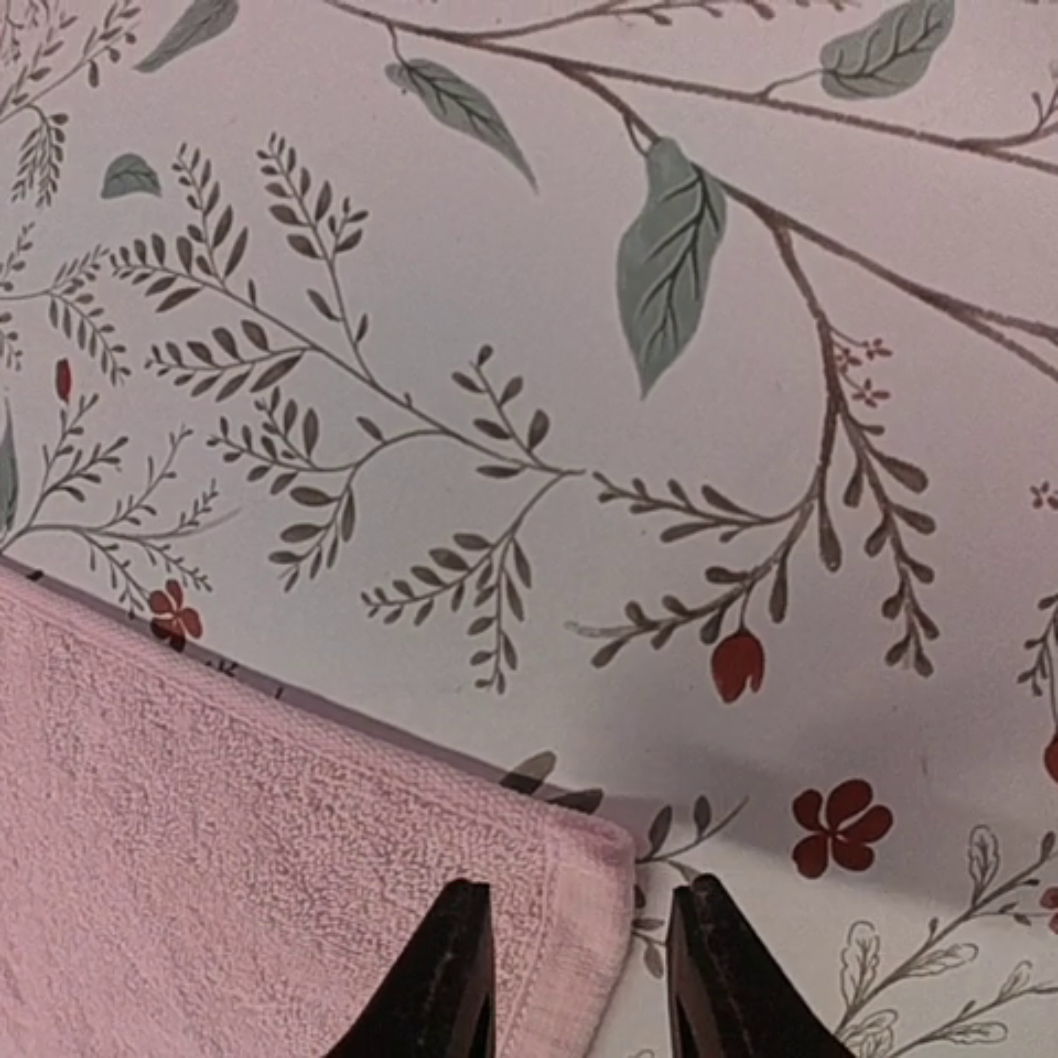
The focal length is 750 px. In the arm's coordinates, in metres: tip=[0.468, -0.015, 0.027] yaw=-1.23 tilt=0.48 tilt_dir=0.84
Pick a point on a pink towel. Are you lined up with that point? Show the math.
Pink towel: pixel (133, 858)
Where the gripper would land: (610, 846)
Offset right in the picture ≈ -0.113 m
Offset up in the picture ≈ -0.023 m
Picture right, in the arm's axes = (cos(yaw), sin(yaw)) = (cos(-1.23), sin(-1.23)) = (0.334, -0.942)
Picture up, in the arm's axes = (-sin(yaw), cos(yaw)) = (0.942, 0.334)
Move = offset right × picture right + offset up × picture up = -0.113 × (0.334, -0.942) + (-0.023) × (0.942, 0.334) = (-0.059, 0.099) m
New position = tip + move = (0.468, -0.015) + (-0.059, 0.099) = (0.409, 0.084) m
Distance to move = √((-0.059)² + 0.099²) = 0.115 m
Lined up (within 0.02 m)? 0.115 ≥ 0.02, so no
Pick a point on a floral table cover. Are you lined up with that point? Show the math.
Floral table cover: pixel (715, 413)
Where the gripper would land: (610, 846)
Offset right in the picture ≈ 0.017 m
Offset up in the picture ≈ 0.068 m
Picture right, in the arm's axes = (cos(yaw), sin(yaw)) = (cos(-1.23), sin(-1.23)) = (0.334, -0.942)
Picture up, in the arm's axes = (-sin(yaw), cos(yaw)) = (0.942, 0.334)
Move = offset right × picture right + offset up × picture up = 0.017 × (0.334, -0.942) + 0.068 × (0.942, 0.334) = (0.070, 0.007) m
New position = tip + move = (0.468, -0.015) + (0.070, 0.007) = (0.538, -0.008) m
Distance to move = √(0.070² + 0.007²) = 0.070 m
Lined up (within 0.02 m)? 0.070 ≥ 0.02, so no
